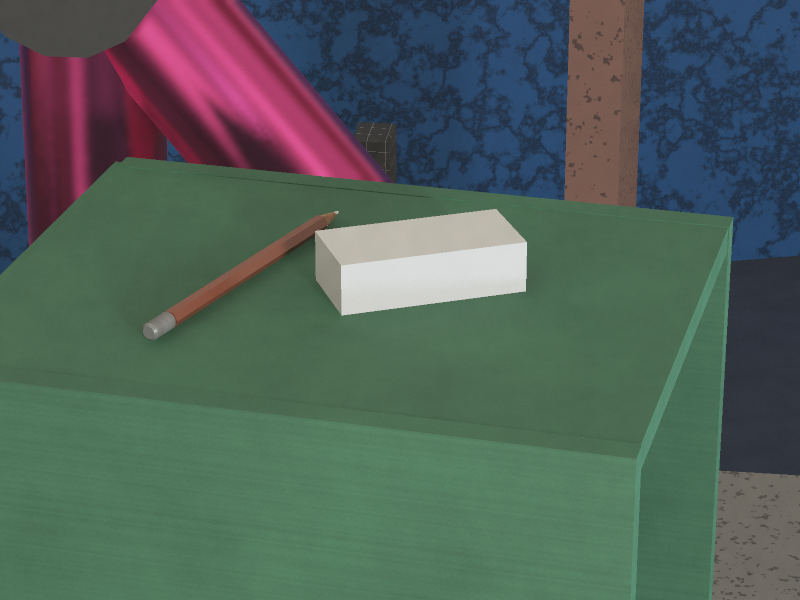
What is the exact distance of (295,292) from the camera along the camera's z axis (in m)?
1.07

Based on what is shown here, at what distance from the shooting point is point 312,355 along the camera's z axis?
1013 millimetres

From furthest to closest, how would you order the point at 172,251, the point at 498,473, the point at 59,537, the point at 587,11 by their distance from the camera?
the point at 587,11 → the point at 172,251 → the point at 59,537 → the point at 498,473

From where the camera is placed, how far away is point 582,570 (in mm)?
958

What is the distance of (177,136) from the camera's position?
1315 mm

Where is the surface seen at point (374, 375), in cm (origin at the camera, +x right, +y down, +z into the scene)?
(-1.0, 2.9, 99.7)

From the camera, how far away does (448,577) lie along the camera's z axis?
974 mm

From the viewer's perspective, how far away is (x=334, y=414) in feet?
3.17

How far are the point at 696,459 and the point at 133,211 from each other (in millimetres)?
275

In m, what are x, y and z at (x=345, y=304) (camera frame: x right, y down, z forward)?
(-0.022, 0.002, 1.046)

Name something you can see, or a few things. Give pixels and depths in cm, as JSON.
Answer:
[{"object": "pencil", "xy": [235, 277], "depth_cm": 106.7}]

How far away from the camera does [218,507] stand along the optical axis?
0.99 m

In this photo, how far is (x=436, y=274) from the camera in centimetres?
105.3

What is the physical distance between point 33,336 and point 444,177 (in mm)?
3622

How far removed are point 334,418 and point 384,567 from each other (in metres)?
0.06

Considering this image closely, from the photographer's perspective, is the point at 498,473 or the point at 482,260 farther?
the point at 482,260

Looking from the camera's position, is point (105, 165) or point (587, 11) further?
point (587, 11)

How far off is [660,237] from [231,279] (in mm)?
189
